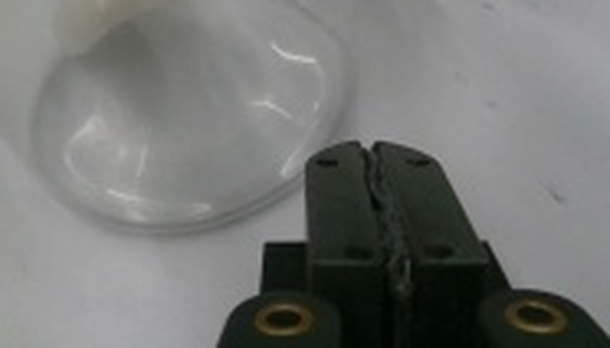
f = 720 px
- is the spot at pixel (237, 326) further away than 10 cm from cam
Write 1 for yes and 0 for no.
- 0
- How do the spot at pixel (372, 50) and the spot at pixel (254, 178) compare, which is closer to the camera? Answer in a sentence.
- The spot at pixel (254, 178) is nearer the lens.
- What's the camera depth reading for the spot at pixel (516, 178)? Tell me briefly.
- Maybe 14.5 cm.
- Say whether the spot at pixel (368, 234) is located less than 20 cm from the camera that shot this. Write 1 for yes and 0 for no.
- 1
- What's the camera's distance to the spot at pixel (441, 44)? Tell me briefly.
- Maybe 16.5 cm.
